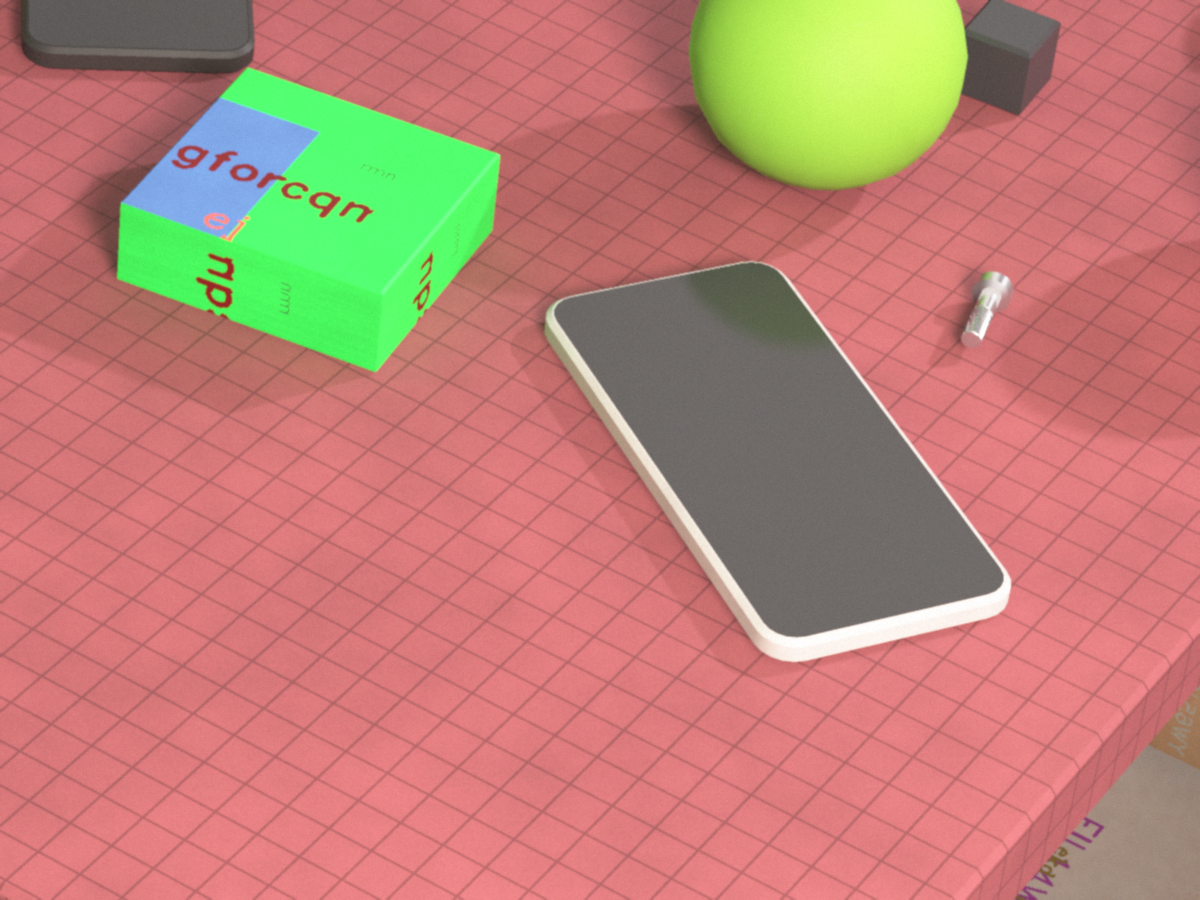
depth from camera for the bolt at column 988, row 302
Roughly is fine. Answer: 5 feet.
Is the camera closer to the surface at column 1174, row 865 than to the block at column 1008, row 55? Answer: No.
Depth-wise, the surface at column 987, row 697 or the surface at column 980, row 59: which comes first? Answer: The surface at column 987, row 697.
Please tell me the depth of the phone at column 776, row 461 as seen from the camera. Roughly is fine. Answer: 4 feet.
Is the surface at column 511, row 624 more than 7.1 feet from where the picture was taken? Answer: No.
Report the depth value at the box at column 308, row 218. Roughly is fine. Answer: 5 feet.
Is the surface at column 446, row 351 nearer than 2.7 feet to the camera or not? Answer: No.
